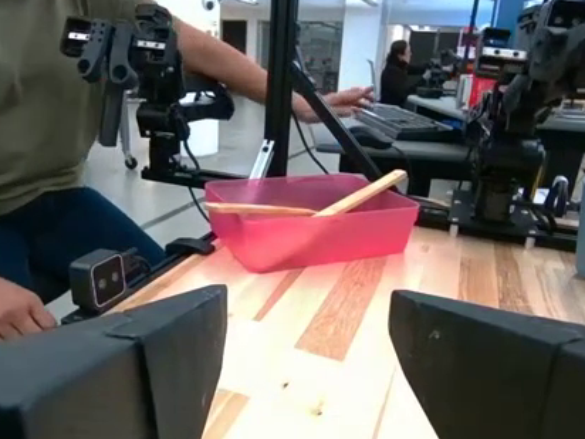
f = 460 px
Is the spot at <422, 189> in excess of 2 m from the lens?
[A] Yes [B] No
B
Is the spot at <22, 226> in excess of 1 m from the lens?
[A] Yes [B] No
B
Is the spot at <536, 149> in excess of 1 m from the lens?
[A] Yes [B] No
B
